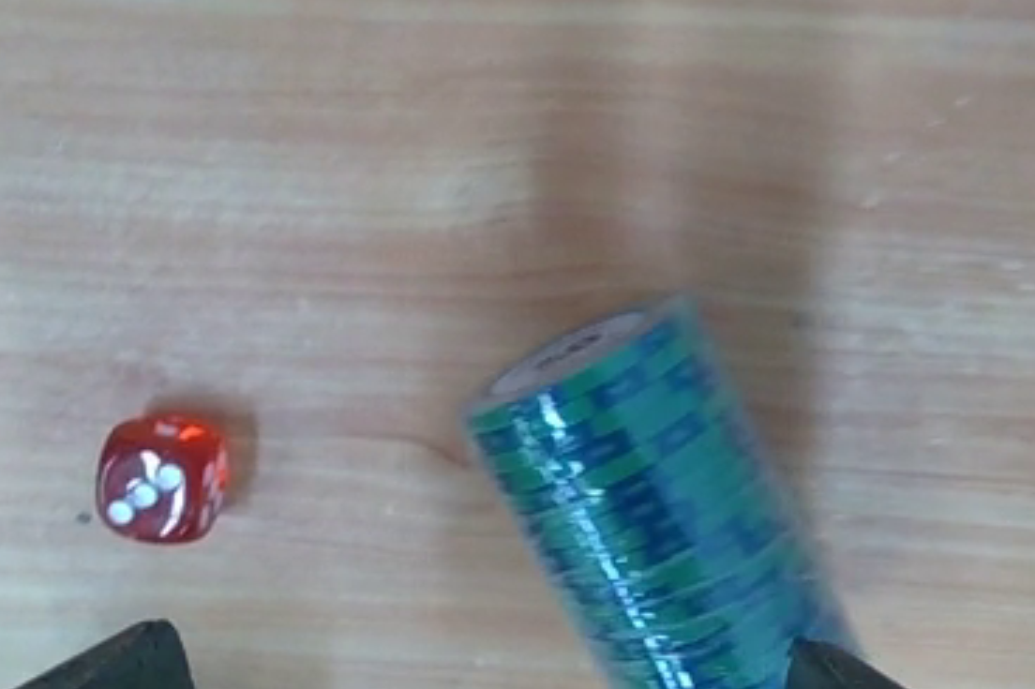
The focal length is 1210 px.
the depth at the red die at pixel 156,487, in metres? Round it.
0.20 m
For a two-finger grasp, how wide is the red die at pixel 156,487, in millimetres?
21 mm
